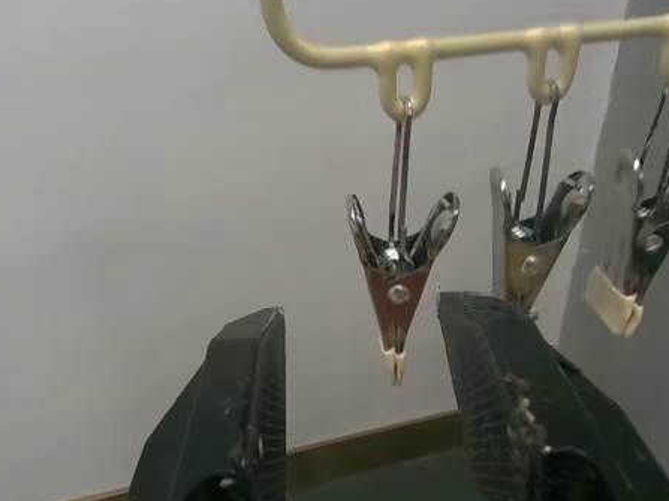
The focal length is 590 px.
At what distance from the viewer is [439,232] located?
0.17 meters

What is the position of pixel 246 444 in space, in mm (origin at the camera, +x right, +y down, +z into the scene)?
(-10, 23, 67)

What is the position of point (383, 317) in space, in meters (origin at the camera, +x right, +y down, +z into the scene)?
(0.016, 0.021, 0.185)

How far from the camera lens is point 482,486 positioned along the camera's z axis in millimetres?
80

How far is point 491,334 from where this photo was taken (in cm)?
8.1

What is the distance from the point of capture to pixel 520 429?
0.07 meters

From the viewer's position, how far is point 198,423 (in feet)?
0.23

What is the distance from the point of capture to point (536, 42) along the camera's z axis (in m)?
0.15

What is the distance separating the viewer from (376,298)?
7.15 inches

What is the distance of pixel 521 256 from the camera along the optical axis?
0.585 feet

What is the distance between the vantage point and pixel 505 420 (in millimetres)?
70
